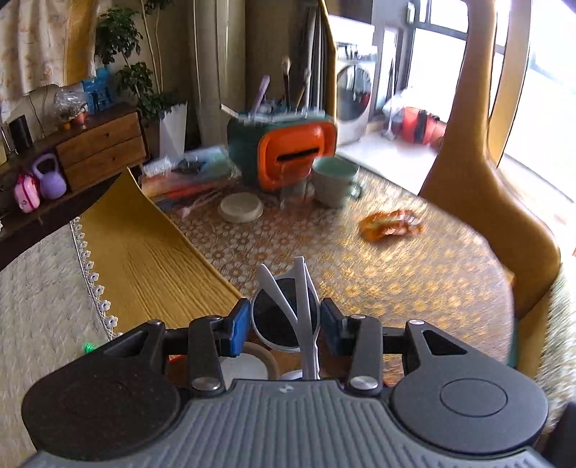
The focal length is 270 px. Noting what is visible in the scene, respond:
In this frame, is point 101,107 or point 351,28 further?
point 351,28

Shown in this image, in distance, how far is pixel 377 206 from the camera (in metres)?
0.522

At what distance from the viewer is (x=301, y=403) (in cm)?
5.4

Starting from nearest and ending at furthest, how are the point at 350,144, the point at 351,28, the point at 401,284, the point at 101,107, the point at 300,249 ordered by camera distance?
the point at 401,284 → the point at 300,249 → the point at 101,107 → the point at 351,28 → the point at 350,144

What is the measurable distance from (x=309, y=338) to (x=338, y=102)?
200.7 centimetres

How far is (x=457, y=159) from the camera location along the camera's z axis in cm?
77.3

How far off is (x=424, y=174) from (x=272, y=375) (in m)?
1.980

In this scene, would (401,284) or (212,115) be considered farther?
(212,115)

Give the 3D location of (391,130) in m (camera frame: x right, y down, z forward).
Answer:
(1.025, -1.049, 2.309)

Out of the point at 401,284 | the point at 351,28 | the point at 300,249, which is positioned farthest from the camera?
the point at 351,28

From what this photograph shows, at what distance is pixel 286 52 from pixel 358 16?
0.871 meters

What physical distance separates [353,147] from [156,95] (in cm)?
150.9

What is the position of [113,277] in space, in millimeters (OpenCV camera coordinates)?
(-278, 61, 369)

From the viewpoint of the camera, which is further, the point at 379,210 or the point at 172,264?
the point at 379,210

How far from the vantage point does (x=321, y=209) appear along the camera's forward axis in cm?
51.0

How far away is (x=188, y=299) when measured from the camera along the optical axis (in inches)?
13.80

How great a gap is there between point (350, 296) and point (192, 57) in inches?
64.04

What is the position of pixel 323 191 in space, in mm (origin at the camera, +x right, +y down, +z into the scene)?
(71, -89, 493)

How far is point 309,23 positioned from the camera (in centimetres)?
106.0

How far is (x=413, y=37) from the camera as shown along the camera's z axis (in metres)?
1.904

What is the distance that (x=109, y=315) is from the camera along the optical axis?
317mm

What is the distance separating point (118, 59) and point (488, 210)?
197.1cm

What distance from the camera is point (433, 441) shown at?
0.037m
